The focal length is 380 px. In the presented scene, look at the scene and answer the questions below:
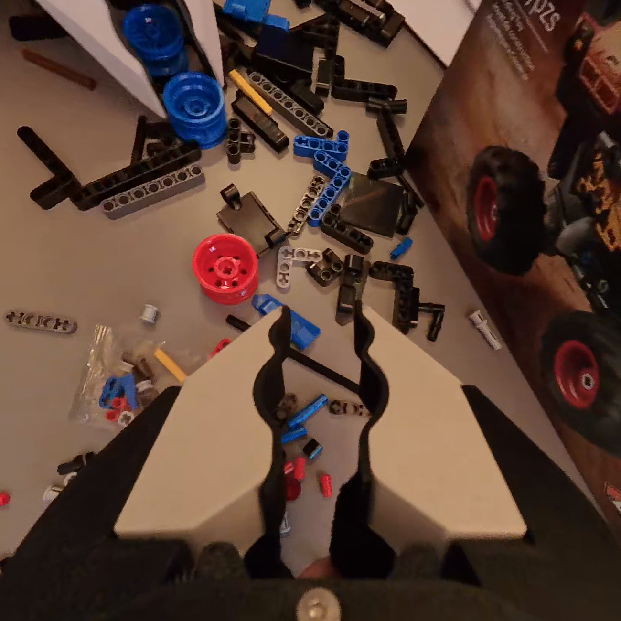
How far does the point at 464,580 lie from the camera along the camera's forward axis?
0.057m

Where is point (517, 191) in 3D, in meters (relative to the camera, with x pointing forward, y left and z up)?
(0.166, -0.089, 0.049)

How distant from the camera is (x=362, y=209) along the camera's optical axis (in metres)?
0.224

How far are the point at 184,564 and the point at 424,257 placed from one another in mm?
198

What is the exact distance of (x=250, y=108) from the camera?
0.230 metres

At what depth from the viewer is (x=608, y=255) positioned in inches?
5.44

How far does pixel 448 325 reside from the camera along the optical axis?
0.212m

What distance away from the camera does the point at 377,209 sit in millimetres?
225

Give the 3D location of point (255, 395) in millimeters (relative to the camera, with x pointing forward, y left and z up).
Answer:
(90, 13, -21)

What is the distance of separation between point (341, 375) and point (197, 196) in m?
0.125

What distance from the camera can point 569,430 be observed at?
188 millimetres

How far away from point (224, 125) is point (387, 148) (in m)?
0.094

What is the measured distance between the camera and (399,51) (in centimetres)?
26.1

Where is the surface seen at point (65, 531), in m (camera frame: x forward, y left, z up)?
(0.060, 0.039, -0.036)

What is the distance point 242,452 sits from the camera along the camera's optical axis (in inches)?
2.93
